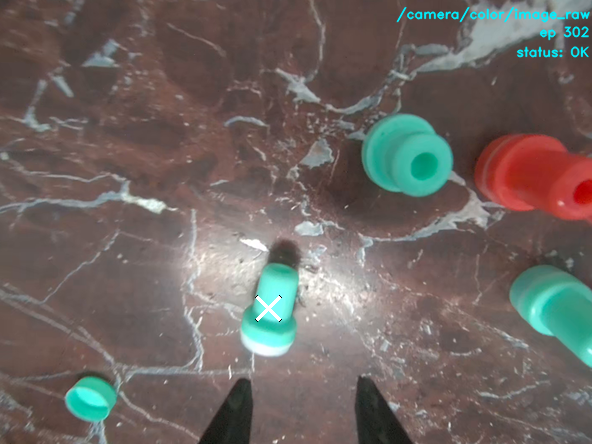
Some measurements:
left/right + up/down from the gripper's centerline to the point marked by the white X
1.6 cm to the left; 0.2 cm up
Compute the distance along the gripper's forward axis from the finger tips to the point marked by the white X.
approximately 3.7 cm
